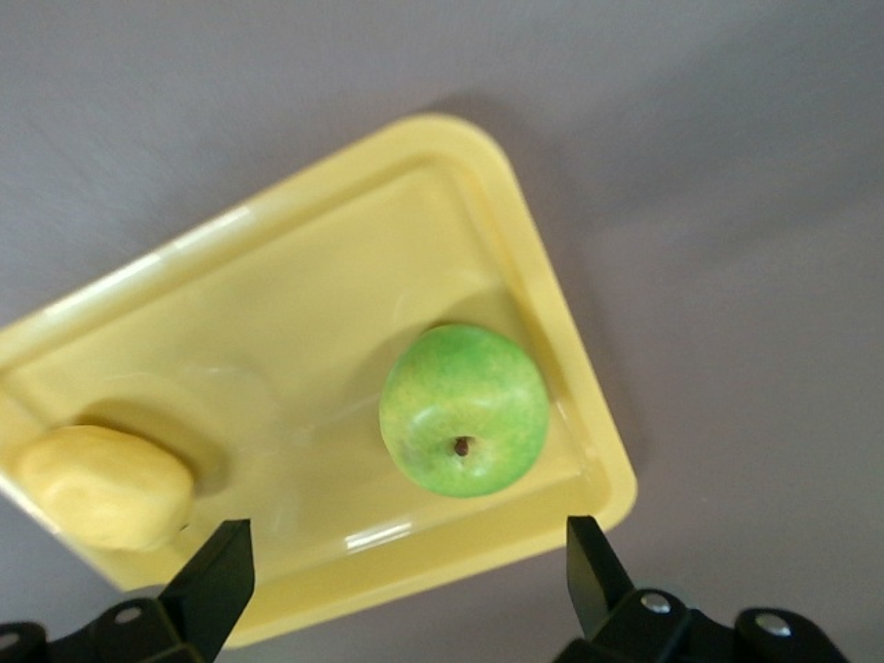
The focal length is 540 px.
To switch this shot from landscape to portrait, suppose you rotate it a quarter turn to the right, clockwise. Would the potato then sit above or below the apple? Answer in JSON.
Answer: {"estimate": "above"}
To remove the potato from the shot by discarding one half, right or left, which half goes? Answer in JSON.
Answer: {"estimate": "left"}
